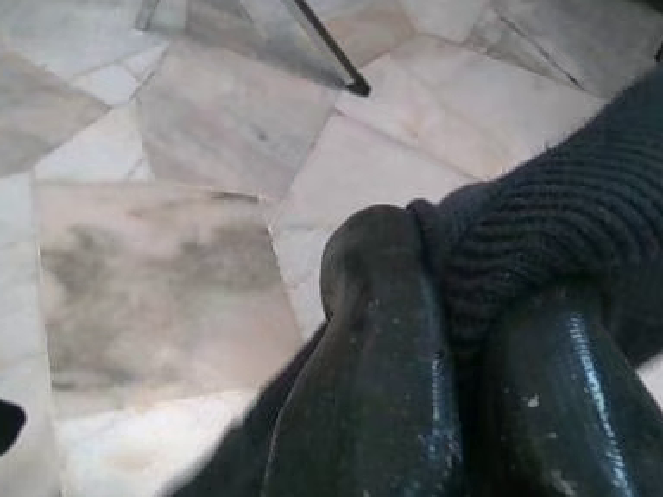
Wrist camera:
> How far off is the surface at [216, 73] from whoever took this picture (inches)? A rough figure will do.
44
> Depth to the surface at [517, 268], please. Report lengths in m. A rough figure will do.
0.07
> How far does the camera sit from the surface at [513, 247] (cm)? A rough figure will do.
7
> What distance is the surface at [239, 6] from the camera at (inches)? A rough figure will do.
47
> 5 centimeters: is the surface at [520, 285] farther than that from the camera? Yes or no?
Yes.
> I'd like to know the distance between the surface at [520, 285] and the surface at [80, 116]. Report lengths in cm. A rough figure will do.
110
